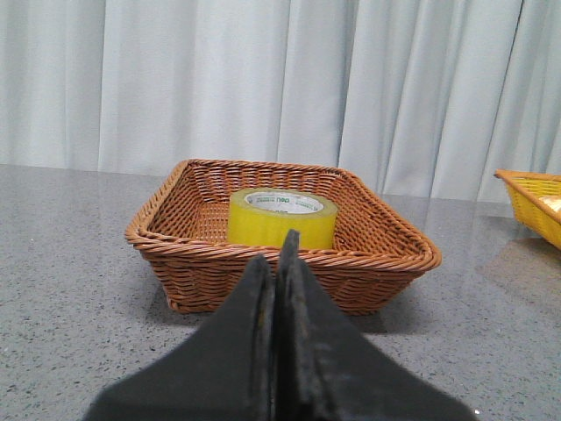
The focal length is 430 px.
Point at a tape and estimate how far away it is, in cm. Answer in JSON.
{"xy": [282, 216], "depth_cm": 39.1}
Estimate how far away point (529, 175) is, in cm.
67.4
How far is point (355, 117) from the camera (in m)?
0.774
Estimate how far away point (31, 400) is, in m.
0.237
